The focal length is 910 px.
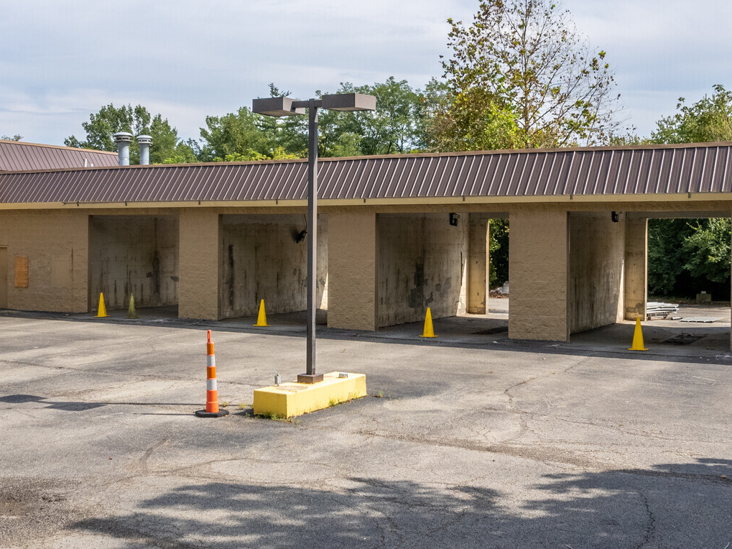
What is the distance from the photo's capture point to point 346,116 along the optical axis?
7810 cm

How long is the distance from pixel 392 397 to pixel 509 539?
247 inches

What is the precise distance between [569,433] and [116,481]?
540 centimetres

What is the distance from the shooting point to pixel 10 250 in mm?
28602

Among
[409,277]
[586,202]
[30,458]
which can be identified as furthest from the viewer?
[409,277]

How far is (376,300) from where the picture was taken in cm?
2289

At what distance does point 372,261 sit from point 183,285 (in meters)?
5.93

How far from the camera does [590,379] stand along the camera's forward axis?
1557 cm

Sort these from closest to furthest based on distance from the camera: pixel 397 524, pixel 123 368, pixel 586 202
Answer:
1. pixel 397 524
2. pixel 123 368
3. pixel 586 202

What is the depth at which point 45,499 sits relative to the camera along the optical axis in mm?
8564

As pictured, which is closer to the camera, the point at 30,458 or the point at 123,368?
the point at 30,458

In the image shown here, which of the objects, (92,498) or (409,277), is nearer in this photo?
(92,498)

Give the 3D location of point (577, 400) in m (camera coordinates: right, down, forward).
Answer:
(3.11, 1.85, 13.47)

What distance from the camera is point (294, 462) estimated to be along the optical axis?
9787 millimetres

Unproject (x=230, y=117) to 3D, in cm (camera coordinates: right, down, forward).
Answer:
(-1151, -1340, 7740)

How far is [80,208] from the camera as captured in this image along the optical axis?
86.8 feet

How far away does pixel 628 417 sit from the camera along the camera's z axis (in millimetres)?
12243

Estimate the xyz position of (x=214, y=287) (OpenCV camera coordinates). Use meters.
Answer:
(-4.14, 0.35, 24.95)

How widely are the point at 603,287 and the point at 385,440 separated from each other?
16.1 metres

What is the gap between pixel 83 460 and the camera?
9.95 meters

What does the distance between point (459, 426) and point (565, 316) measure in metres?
9.82

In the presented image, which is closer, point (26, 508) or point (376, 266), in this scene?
point (26, 508)

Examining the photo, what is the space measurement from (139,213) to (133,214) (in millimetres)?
751
